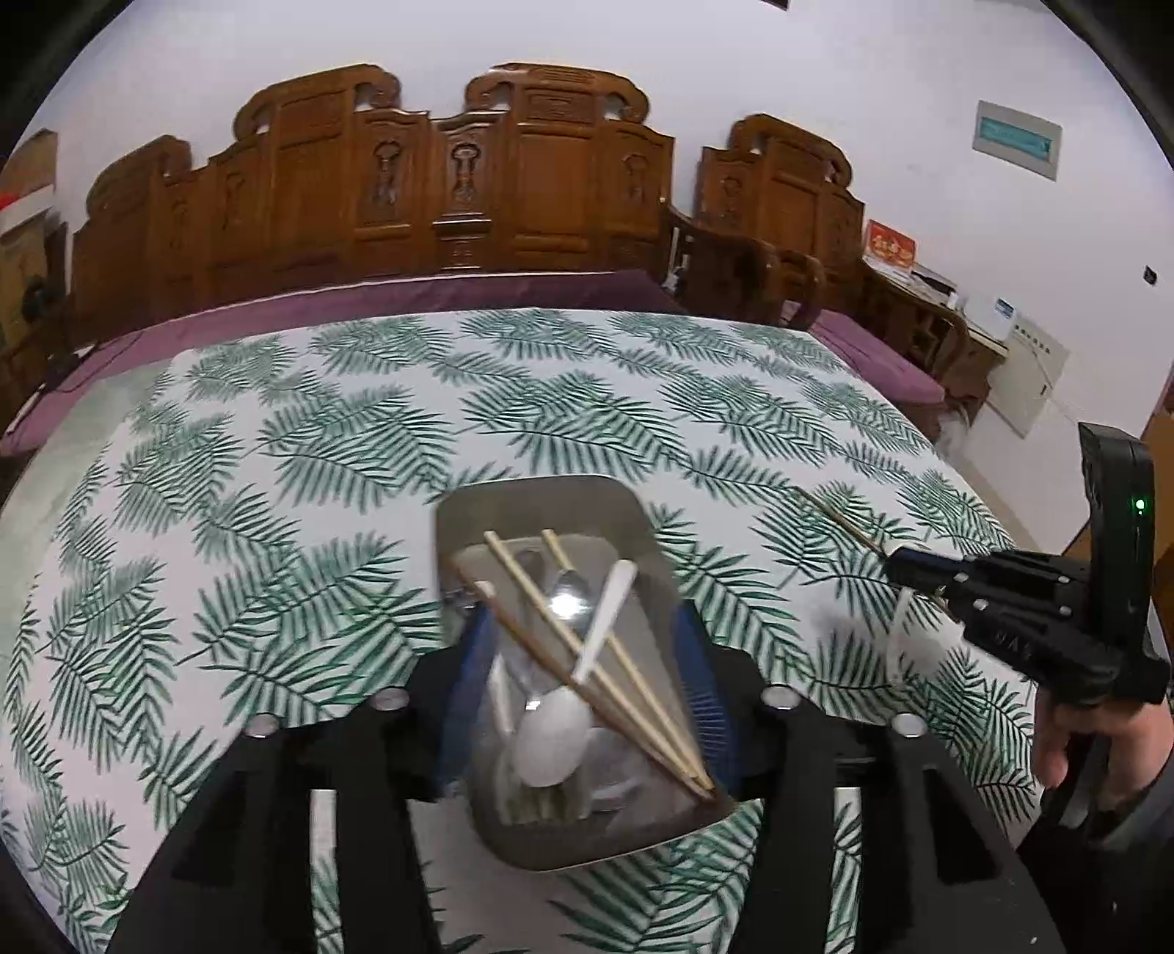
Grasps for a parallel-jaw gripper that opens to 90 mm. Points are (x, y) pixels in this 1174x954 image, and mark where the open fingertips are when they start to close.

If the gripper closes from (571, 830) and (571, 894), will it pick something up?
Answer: Yes

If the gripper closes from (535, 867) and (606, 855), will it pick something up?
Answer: No

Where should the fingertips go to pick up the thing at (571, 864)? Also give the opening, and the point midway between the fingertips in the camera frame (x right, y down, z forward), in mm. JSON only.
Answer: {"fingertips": [[564, 835], [572, 889]], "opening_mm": 28, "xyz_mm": [-8, 158, 150]}

